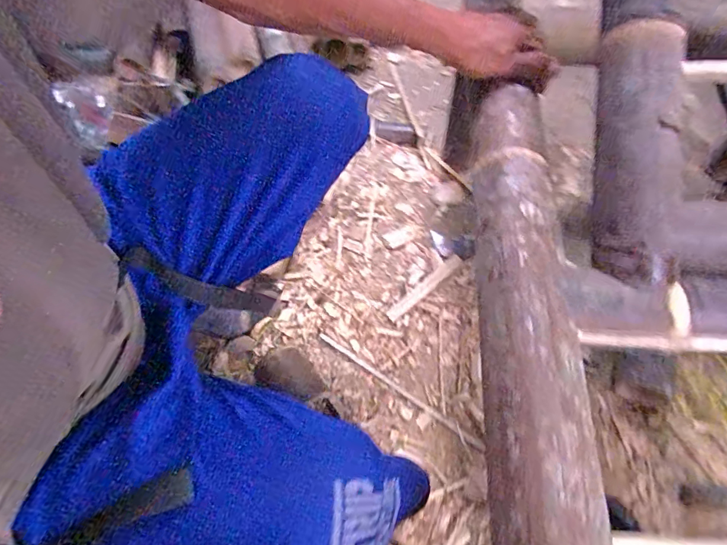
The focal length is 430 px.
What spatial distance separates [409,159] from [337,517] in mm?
746

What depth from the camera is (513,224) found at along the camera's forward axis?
0.374 metres

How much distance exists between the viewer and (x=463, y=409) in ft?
2.131

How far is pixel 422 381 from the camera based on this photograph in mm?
682

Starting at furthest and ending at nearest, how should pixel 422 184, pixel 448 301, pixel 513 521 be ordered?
1. pixel 422 184
2. pixel 448 301
3. pixel 513 521

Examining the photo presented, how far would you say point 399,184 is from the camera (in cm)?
87.4

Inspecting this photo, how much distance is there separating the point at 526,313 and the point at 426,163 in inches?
24.23

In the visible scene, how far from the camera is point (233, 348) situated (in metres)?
0.714

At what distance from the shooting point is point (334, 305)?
0.752 metres

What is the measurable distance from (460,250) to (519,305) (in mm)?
461

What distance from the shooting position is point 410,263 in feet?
2.579

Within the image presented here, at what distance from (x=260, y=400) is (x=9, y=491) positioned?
0.708 ft

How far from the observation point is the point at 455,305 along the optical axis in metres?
0.729

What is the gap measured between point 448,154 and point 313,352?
0.473 meters

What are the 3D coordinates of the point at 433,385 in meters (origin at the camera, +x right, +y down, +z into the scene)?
(0.109, 0.176, 0.677)

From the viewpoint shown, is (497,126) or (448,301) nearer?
(497,126)

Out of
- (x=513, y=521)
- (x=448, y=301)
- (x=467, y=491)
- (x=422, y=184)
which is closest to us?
(x=513, y=521)

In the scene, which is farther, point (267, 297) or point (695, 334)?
point (267, 297)

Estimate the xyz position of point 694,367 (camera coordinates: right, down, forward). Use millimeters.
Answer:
(515, 148, 673)

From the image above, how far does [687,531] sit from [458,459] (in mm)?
295

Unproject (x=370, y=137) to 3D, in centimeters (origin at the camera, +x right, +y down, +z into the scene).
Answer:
(1.5, -29.0, 93.3)

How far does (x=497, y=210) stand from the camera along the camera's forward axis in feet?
1.285

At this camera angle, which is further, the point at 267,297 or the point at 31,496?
the point at 267,297
